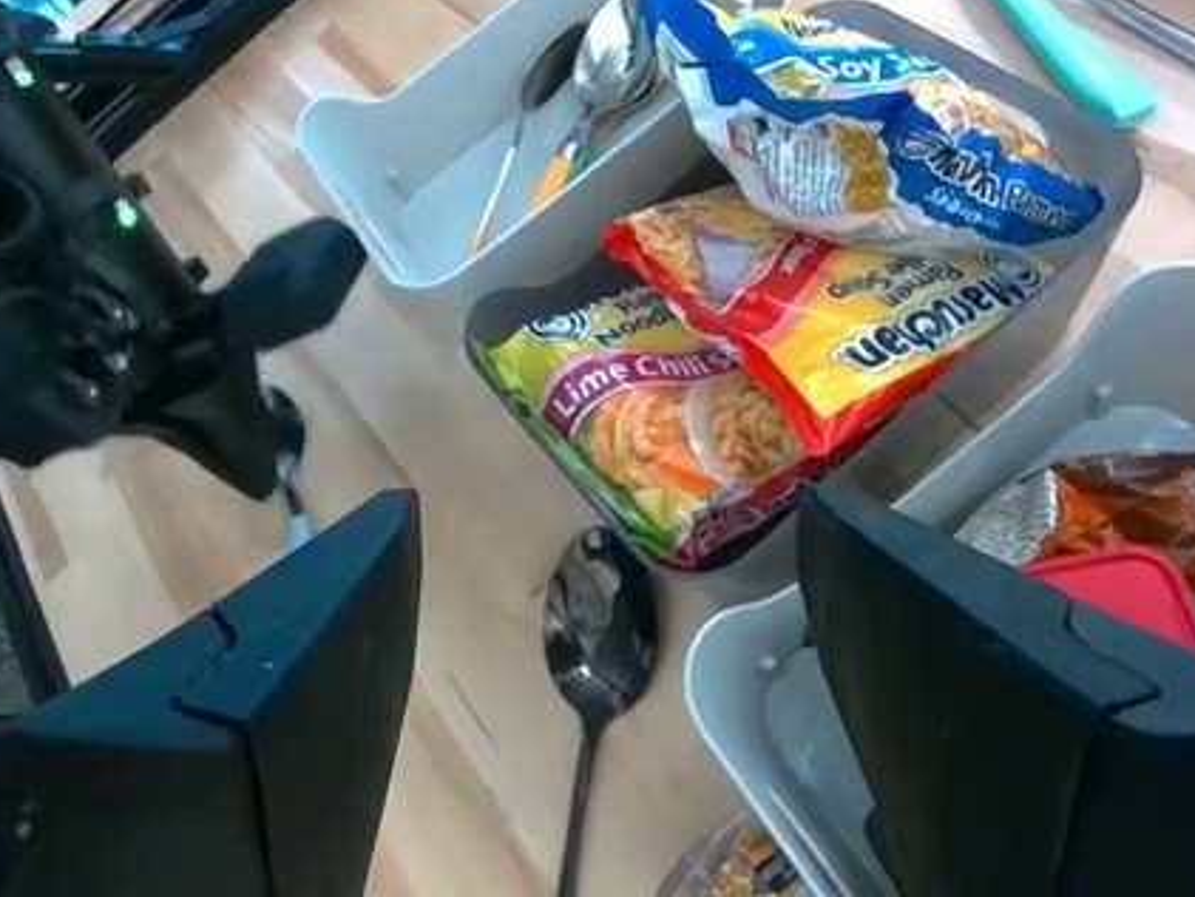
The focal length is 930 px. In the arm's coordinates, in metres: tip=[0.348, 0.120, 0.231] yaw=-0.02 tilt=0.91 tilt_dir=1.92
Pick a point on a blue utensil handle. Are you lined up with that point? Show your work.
Blue utensil handle: pixel (1097, 78)
Going straight down, the gripper lands at: (870, 728)
Offset right in the picture ≈ 0.122 m
Offset up in the picture ≈ 0.235 m
Picture right, in the arm's axes = (cos(yaw), sin(yaw)) = (cos(-0.02), sin(-0.02)) = (1.000, -0.020)
Picture up, in the arm's axes = (-sin(yaw), cos(yaw)) = (0.020, 1.000)
Move = offset right × picture right + offset up × picture up = 0.122 × (1.000, -0.020) + 0.235 × (0.020, 1.000) = (0.127, 0.233) m
New position = tip + move = (0.348, 0.120) + (0.127, 0.233) = (0.475, 0.353) m
Length of the move = √(0.127² + 0.233²) = 0.265 m
Lined up (within 0.02 m)? 0.265 ≥ 0.02, so no
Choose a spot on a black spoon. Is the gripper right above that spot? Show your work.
Black spoon: pixel (597, 600)
Going straight down, the gripper lands at: (870, 728)
Offset right in the picture ≈ -0.082 m
Offset up in the picture ≈ 0.043 m
Picture right, in the arm's axes = (cos(yaw), sin(yaw)) = (cos(-0.02), sin(-0.02)) = (1.000, -0.020)
Picture up, in the arm's axes = (-sin(yaw), cos(yaw)) = (0.020, 1.000)
Move = offset right × picture right + offset up × picture up = -0.082 × (1.000, -0.020) + 0.043 × (0.020, 1.000) = (-0.081, 0.045) m
New position = tip + move = (0.348, 0.120) + (-0.081, 0.045) = (0.267, 0.165) m
Length of the move = √((-0.081)² + 0.045²) = 0.093 m
Lined up (within 0.02 m)? 0.093 ≥ 0.02, so no
